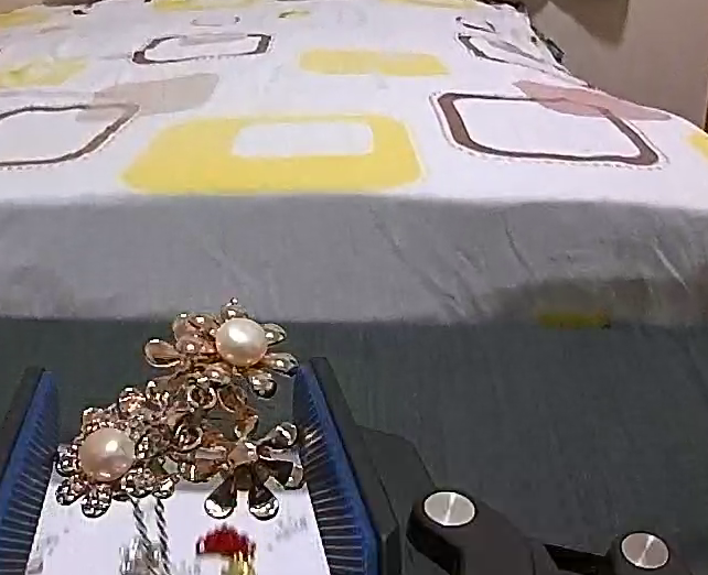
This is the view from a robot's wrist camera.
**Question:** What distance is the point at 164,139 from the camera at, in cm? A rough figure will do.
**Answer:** 64 cm, roughly.

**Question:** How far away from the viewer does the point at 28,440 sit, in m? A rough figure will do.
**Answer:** It's roughly 0.09 m from the lens.

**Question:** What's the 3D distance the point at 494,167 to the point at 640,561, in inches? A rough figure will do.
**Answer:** About 20 in apart.

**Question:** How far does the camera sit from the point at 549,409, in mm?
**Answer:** The camera is 432 mm from the point at 549,409.

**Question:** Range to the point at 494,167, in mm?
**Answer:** Around 568 mm.

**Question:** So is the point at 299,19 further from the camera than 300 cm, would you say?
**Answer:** no

